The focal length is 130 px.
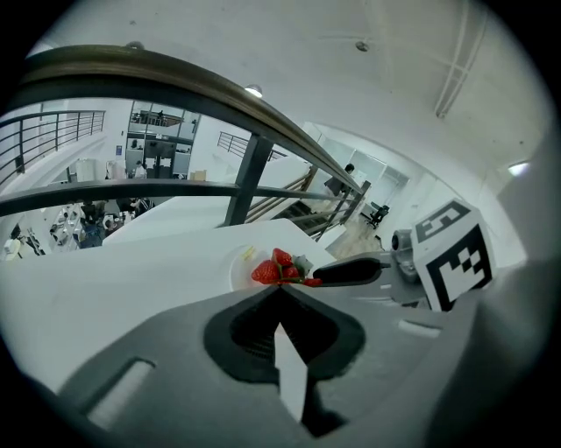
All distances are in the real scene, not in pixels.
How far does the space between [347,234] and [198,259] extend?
3.355m

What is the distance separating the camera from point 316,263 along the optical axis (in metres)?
0.271

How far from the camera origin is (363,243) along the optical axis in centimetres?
292.3

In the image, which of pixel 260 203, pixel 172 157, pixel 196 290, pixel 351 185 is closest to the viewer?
pixel 196 290

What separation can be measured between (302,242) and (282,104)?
473.9cm

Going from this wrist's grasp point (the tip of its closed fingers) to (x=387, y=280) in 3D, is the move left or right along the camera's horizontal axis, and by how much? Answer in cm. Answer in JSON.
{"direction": "right", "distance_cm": 10.5}

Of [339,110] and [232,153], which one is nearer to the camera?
[339,110]

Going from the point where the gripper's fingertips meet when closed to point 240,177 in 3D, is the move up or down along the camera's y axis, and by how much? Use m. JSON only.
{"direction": "up", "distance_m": 0.180}

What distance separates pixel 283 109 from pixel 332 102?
1553mm

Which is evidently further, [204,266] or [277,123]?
[277,123]

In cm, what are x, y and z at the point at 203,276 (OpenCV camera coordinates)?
(-9.8, 7.1, 14.9)

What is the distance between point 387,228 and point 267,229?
15.170 ft

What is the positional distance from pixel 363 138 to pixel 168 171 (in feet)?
23.668

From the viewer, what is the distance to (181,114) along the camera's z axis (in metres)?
3.648

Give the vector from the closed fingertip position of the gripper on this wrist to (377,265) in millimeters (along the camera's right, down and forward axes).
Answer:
(115, 3, 30)

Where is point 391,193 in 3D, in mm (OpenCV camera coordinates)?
(4062, -1000, 3926)

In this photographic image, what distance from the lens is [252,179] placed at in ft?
1.235

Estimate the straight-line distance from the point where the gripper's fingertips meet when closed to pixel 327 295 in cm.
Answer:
3.9

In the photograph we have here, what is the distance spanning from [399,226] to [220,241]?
4046 millimetres

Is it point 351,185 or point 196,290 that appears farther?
point 351,185

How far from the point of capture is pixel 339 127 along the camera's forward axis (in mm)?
2605

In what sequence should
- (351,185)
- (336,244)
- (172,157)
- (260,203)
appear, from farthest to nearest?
(172,157)
(260,203)
(336,244)
(351,185)

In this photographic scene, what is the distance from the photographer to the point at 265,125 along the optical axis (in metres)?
0.270

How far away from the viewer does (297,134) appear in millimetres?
351

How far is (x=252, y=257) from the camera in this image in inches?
8.23

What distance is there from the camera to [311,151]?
44.9 cm

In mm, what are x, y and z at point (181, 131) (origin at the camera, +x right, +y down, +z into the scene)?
(-4112, -3736, 4089)
